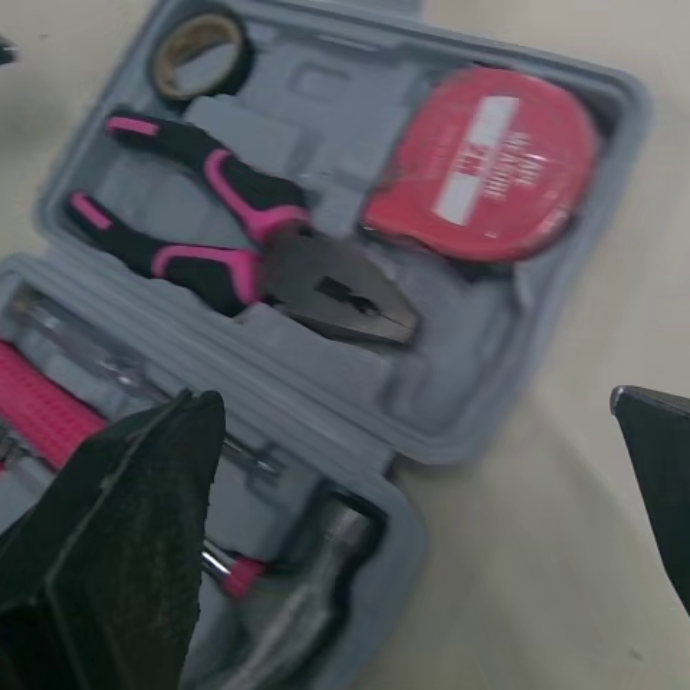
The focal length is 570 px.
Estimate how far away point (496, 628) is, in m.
0.149
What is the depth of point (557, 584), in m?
0.147
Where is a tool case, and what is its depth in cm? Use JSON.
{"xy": [334, 410], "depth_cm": 16.3}
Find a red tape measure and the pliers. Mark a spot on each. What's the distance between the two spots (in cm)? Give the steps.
Red tape measure: pixel (493, 158), depth ~ 16.6 cm
Pliers: pixel (309, 273), depth ~ 18.1 cm
Gap in the image plane ~ 6.5 cm
Depth gap = 18.1 - 16.6 = 1.5 cm
Straight-line distance = sqrt(gap in the image plane**2 + depth gap**2) = sqrt(6.5**2 + 1.5**2) = 6.7 cm
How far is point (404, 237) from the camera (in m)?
0.172
